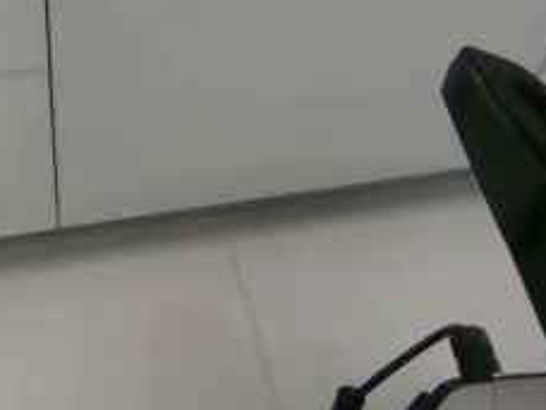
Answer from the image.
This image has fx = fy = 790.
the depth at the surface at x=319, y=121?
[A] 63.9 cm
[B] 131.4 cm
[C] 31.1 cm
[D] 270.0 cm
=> [A]
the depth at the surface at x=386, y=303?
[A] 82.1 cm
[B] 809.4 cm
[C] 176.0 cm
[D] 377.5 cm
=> [A]
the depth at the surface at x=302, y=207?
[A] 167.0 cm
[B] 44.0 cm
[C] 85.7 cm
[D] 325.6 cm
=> [C]
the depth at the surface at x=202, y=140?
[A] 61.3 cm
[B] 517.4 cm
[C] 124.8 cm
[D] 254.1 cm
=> [A]
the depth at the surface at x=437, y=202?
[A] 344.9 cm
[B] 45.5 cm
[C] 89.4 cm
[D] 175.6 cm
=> [C]
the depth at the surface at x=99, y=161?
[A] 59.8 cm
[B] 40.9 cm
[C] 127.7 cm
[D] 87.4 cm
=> [A]
